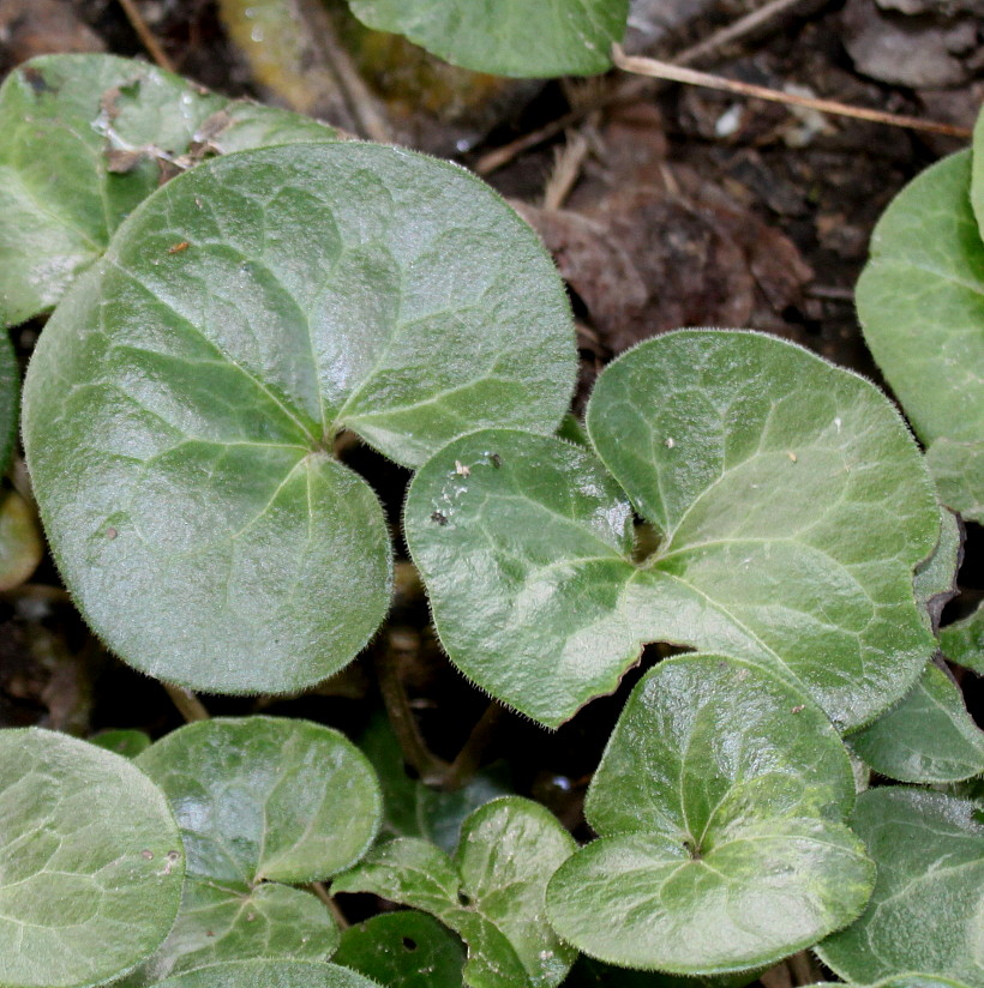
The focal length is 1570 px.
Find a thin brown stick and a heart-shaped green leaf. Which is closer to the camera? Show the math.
Thin brown stick: at (775, 95), depth ≈ 25.0 cm
Heart-shaped green leaf: at (269, 398), depth ≈ 19.5 cm
Comparison: 19.5 < 25.0
Closer to the camera: heart-shaped green leaf
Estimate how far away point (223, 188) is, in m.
0.20
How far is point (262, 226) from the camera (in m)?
0.20
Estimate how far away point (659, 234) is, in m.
0.25
